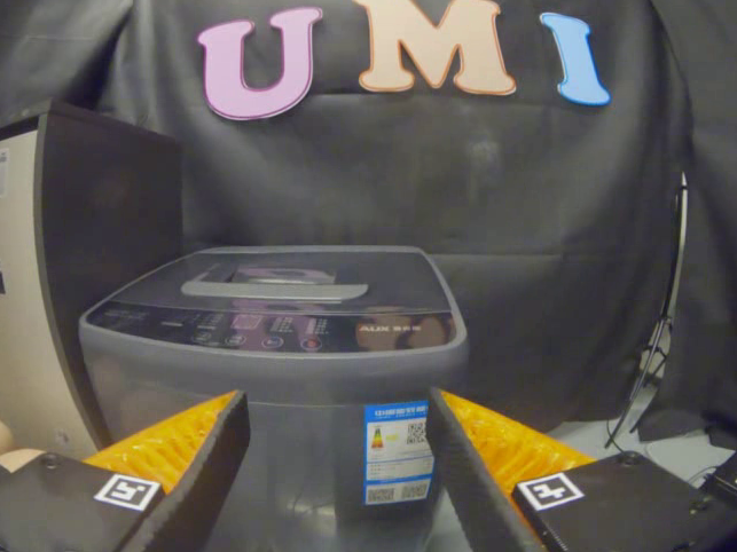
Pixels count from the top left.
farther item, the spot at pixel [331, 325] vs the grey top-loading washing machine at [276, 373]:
the spot at pixel [331, 325]
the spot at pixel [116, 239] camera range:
369 millimeters
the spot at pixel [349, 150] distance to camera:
688 millimeters
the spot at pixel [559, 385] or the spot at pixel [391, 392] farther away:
the spot at pixel [559, 385]
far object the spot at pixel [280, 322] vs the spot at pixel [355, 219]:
the spot at pixel [355, 219]
